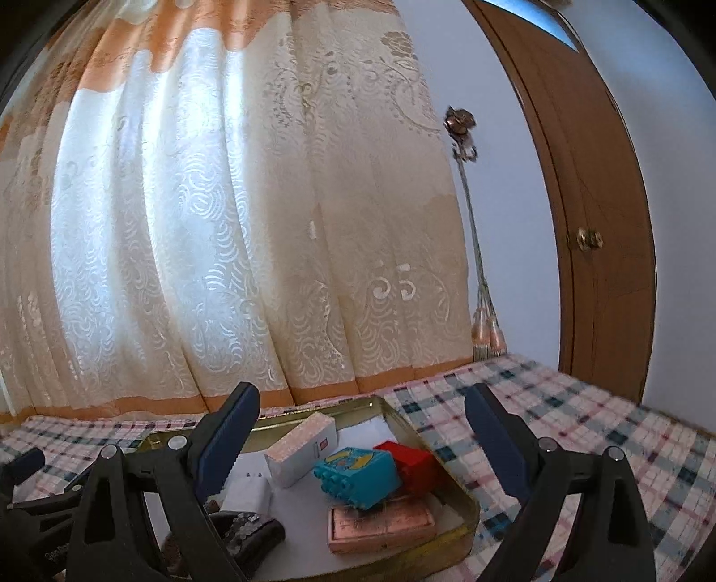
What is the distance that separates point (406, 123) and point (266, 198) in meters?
0.234

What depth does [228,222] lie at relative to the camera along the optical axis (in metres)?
0.327

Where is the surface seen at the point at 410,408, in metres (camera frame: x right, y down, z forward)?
(0.066, 0.133, 0.347)

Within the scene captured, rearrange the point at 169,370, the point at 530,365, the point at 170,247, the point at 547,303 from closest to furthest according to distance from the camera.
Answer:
the point at 170,247 < the point at 169,370 < the point at 530,365 < the point at 547,303

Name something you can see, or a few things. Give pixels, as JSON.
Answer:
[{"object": "tin", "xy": [452, 540]}]

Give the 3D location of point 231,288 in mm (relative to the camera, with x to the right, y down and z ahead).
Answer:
(-176, -27, 343)

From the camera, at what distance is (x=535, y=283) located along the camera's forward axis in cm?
52.7

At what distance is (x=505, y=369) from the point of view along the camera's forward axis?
400 millimetres

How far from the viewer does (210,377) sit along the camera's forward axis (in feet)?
1.214

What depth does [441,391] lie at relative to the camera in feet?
1.234

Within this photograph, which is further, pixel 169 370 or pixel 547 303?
pixel 547 303

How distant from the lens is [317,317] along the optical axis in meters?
0.382

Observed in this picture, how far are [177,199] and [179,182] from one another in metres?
0.026

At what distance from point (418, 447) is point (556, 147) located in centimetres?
76.7

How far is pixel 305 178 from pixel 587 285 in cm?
70.1

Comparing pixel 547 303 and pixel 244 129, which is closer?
pixel 244 129

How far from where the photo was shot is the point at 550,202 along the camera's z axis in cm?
51.8

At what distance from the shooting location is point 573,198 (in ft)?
1.661
